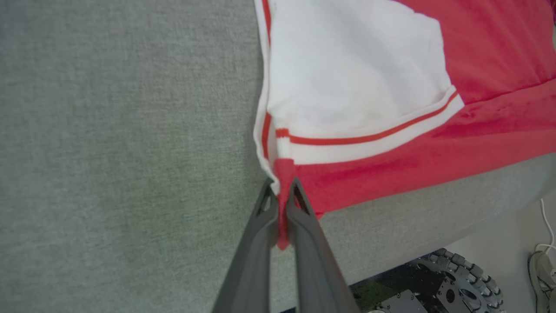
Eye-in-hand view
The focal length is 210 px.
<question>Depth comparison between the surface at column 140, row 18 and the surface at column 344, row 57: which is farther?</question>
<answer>the surface at column 344, row 57</answer>
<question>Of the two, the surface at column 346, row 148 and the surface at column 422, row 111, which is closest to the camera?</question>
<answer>the surface at column 346, row 148</answer>
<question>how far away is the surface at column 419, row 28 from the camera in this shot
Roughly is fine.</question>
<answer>roughly 161 mm</answer>
